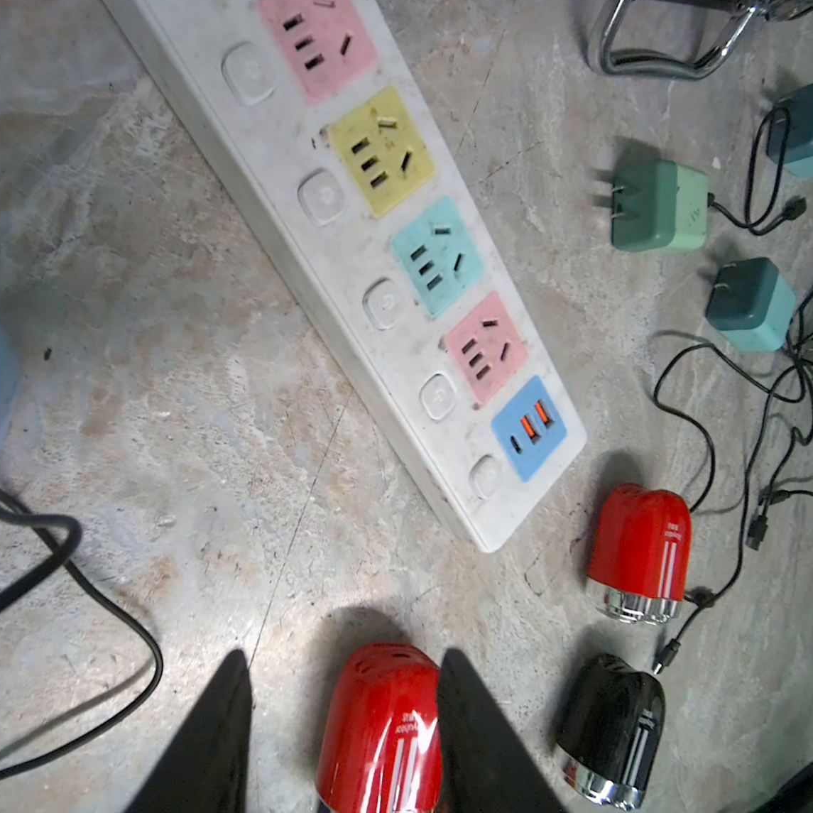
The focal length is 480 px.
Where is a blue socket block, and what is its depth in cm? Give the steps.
Location: (530, 429)
Endpoints: (506, 454), (553, 404)
Span in the image = √((553 − 506)² + (454 − 404)²) = 69 px
True span ≈ 3.3 cm
Distance from the camera = focal length × true span / span in the image = 480 × 3.3 / 69 = 23.0 cm
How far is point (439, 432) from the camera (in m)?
0.196
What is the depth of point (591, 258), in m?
0.268
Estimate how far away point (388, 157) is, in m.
0.179
